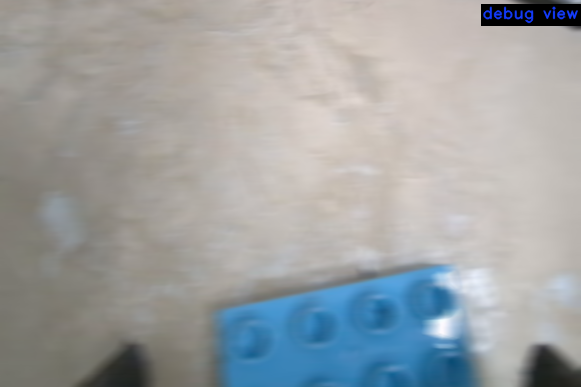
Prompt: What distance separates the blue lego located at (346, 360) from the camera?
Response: About 9.8 cm.

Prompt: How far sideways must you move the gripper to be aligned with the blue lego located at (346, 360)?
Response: 0.4 cm to the right.

